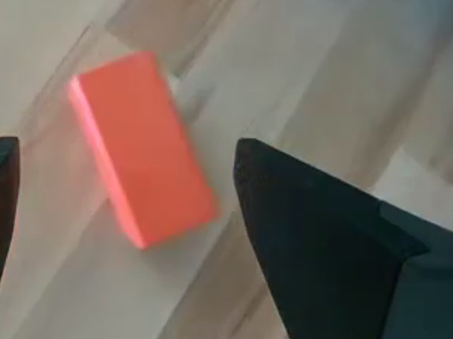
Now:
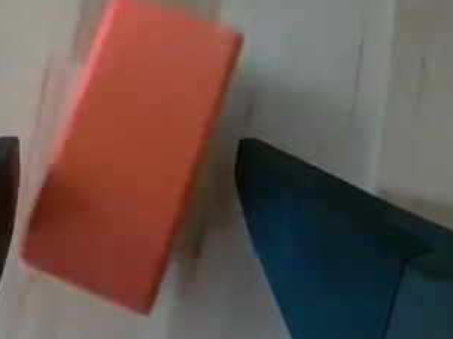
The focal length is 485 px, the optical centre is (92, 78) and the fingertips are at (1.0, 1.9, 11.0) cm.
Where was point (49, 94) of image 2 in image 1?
[80, 45]
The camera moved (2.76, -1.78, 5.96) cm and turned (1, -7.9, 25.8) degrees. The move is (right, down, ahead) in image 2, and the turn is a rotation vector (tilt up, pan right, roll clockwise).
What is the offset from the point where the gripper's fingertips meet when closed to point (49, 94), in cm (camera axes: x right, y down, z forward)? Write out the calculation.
Same point in image 1: (80, 45)
Lens distortion: small
Corrected for the turn = (80, 45) rotated by (-1, 7.9, -25.8) degrees = (133, 47)
Shift in x = 133 - 49 = 84 px
Pixels from centre = 133 - 92 = 41 px
Depth = (focal length * move right - pixels from centre * move ahead) / shift = (485 * 2.76 - 41 * 5.96) / 84 = (1338.6 - 244.36) / 84 = 1094.24 / 84 = 13.0 cm
Right of the camera = (x - centre x) * depth / focal length = (49 - 92) * 13.0 / 485 = -1.2 cm
Down from the camera = (y - centre y) * depth / focal length = (94 - 78) * 13.0 / 485 = 0.4 cm
From the fingertips = (right, down, depth) - fingertips = (-1.2, 0.4, 13.0) - (1.0, 1.9, 11.0) = (-2.2, -1.5, 2.0) cm
Between the fingers? no
